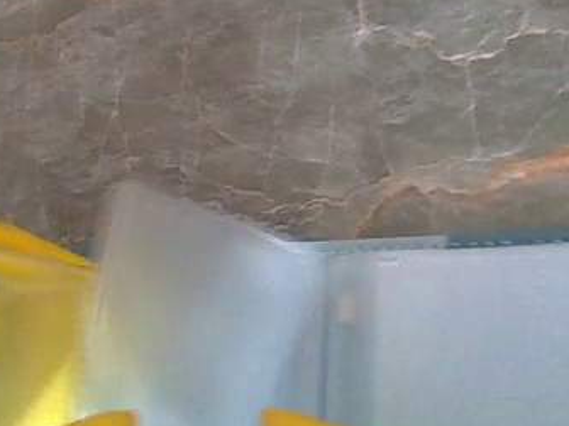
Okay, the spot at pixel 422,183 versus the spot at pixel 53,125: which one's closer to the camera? The spot at pixel 422,183
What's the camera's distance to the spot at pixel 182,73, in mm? About 184 millimeters
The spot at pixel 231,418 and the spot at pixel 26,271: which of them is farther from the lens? The spot at pixel 231,418
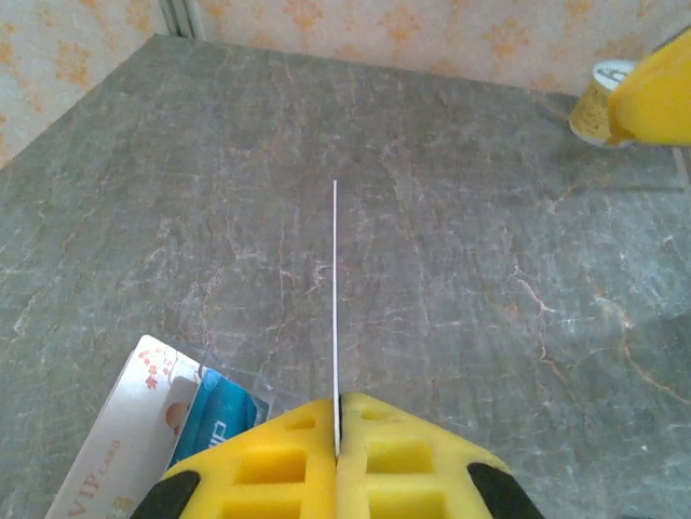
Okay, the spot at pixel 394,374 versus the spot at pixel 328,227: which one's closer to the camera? The spot at pixel 394,374
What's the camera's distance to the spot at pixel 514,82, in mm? About 589 millimeters
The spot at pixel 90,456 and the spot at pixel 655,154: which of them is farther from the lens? The spot at pixel 655,154
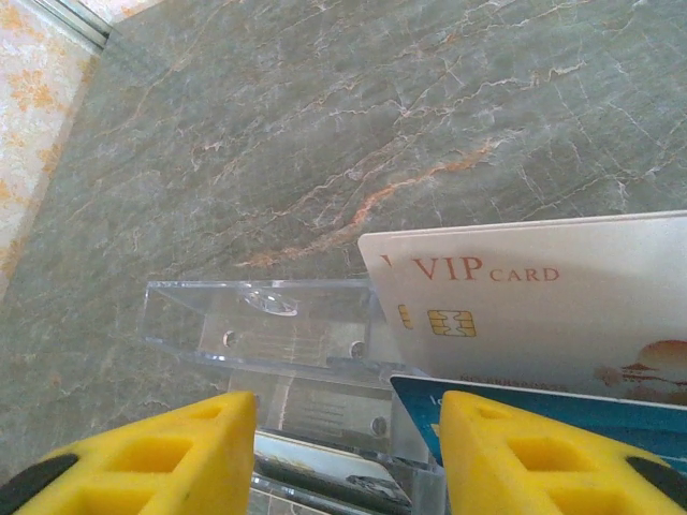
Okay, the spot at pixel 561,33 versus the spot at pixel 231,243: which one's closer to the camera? The spot at pixel 561,33
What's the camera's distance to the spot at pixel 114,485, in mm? About 58 millimeters
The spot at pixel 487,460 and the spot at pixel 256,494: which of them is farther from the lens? The spot at pixel 256,494
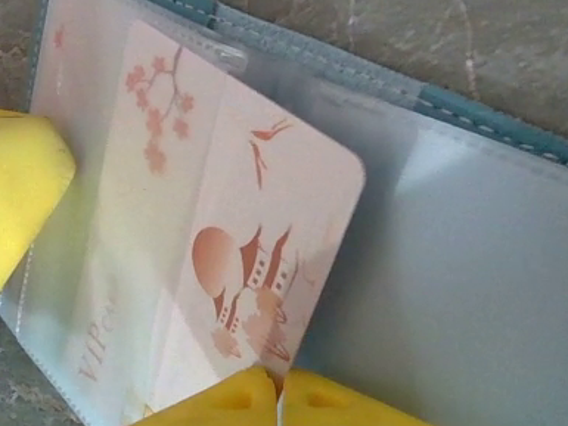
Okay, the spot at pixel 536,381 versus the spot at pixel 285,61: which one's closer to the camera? The spot at pixel 536,381
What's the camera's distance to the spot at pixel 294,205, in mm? About 85 millimeters
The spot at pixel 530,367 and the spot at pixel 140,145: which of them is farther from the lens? The spot at pixel 140,145
